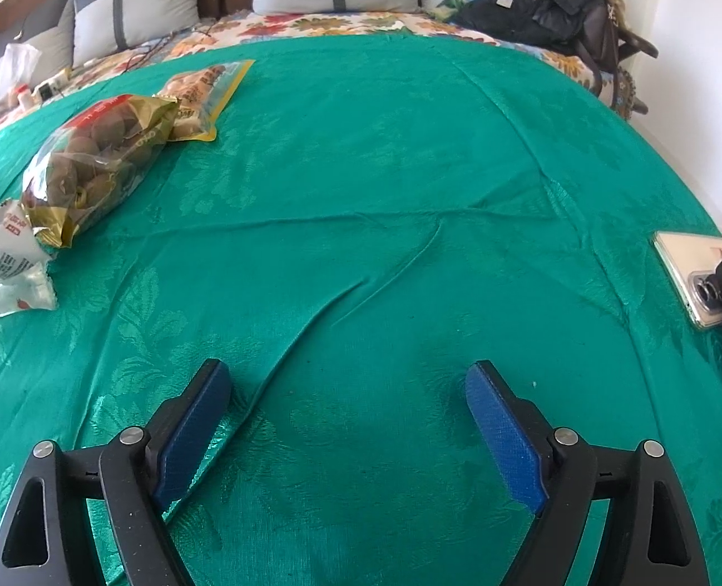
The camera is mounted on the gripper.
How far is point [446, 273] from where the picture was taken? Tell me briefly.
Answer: From where the picture was taken, point [446, 273] is about 14.8 cm away.
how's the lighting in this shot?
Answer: it's bright enough to see everything clearly, with a soft sheen on the cloth.
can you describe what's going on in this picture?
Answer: a gripper with blue pads is held over a shiny green cloth with a faint leafy pattern. a few snack-type packets sit on the left and a phone is at the right edge. behind the cloth there's floral fabric with some cushions and a dark bag or jacket.
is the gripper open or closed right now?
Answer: it's open, with nothing between the fingers.
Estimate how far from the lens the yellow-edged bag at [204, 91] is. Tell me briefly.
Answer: The distance between the lens and the yellow-edged bag at [204, 91] is 22.5 cm.
